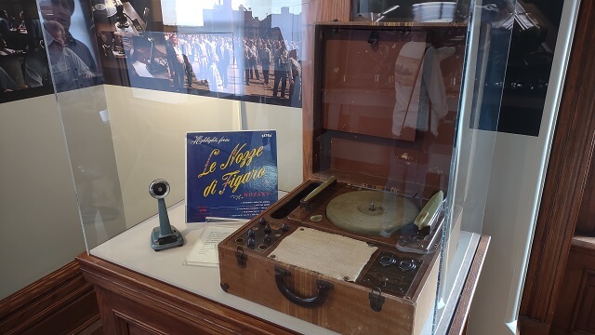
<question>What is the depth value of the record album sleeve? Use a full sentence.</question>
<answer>In this image, the depth of the record album sleeve is roughly 2.20 m.</answer>
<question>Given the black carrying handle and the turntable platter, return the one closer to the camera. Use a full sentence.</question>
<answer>Comparing the black carrying handle and the turntable platter, the smaller distance from the camera belongs to the black carrying handle.</answer>
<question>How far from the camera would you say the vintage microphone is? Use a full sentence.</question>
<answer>In this image, the depth of the vintage microphone is roughly 2.11 m.</answer>
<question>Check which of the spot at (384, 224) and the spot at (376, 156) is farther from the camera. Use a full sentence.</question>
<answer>Ranking the spot at (384, 224) and the spot at (376, 156) by depth, the farther comes out as the spot at (376, 156).</answer>
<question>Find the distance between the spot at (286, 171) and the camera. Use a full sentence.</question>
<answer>The spot at (286, 171) has a depth from the camera of 2.47 m.</answer>
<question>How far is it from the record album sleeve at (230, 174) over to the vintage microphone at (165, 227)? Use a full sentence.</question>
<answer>Between the record album sleeve at (230, 174) and the vintage microphone at (165, 227), the distance is 0.29 m.</answer>
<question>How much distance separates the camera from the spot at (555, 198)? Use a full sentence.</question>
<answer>In this image, the depth of the spot at (555, 198) is roughly 2.19 m.</answer>
